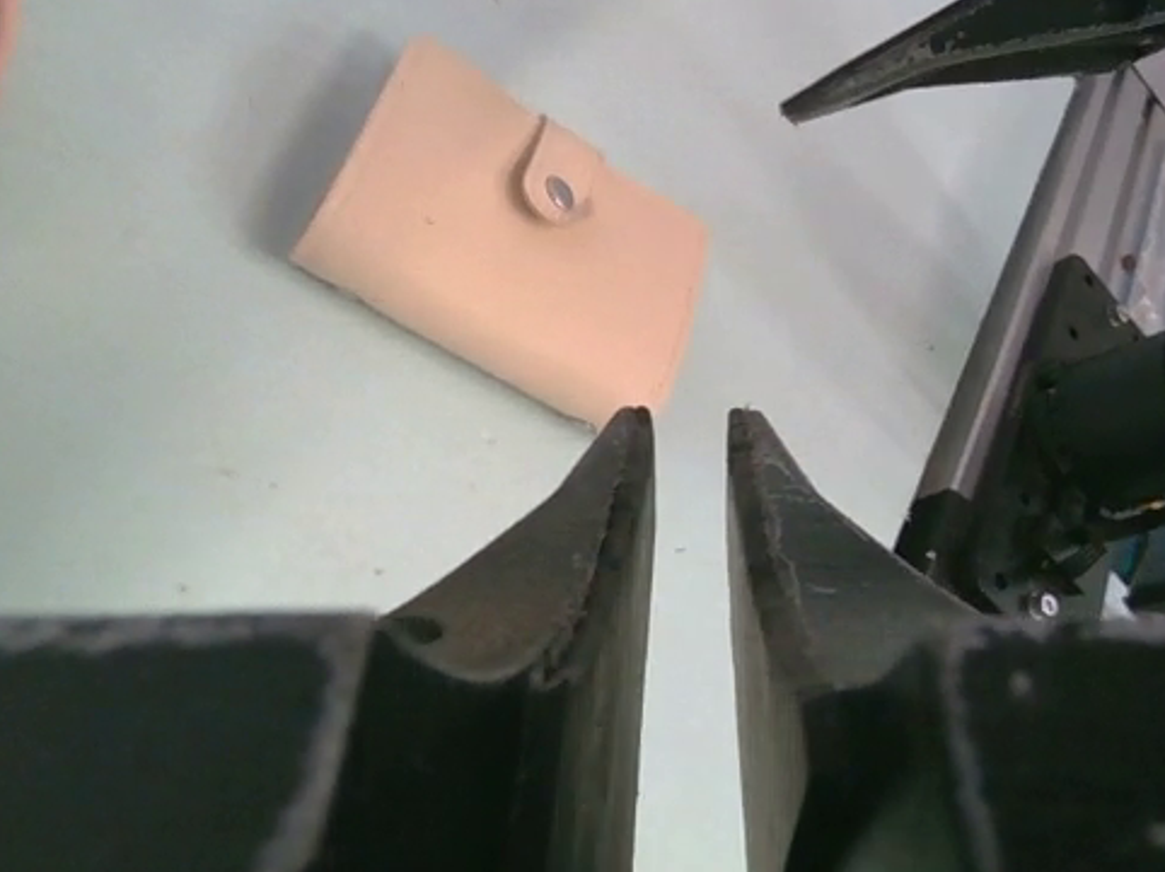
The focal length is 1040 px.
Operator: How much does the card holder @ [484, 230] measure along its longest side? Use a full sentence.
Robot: End to end, the card holder @ [484, 230] spans about 102 millimetres.
